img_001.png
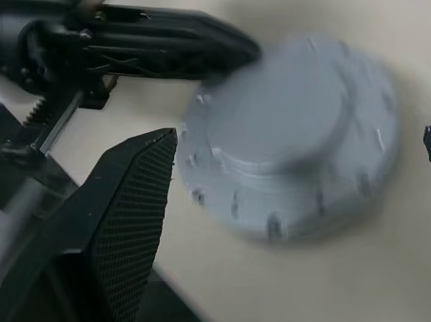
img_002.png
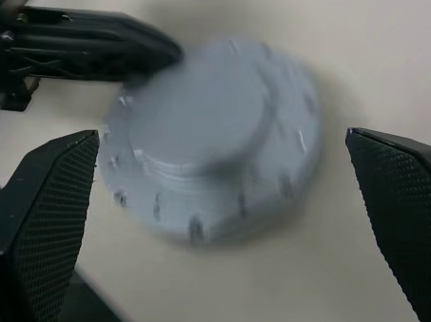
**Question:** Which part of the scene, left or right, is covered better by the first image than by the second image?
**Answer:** left

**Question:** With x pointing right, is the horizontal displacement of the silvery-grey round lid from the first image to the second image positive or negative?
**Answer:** negative

